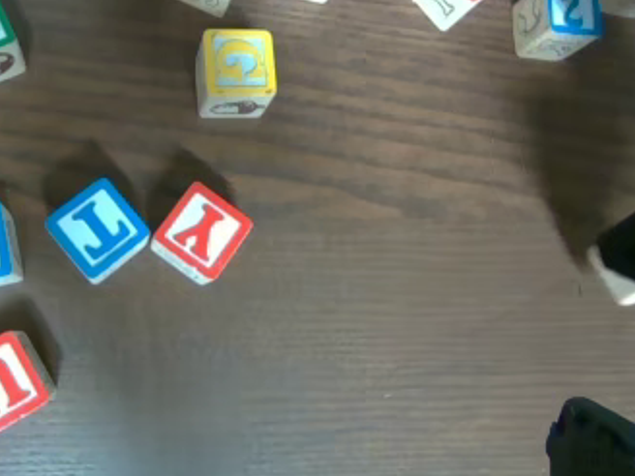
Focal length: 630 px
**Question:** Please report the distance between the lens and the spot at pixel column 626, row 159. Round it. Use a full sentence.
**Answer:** Seen from the camera, the spot at pixel column 626, row 159 lies at a depth of 0.36 meters.

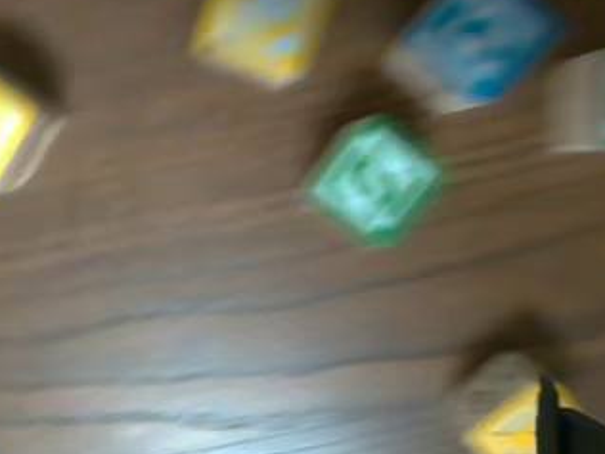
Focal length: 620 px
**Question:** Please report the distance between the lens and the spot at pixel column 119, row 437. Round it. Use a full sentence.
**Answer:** Seen from the camera, the spot at pixel column 119, row 437 lies at a depth of 0.23 meters.

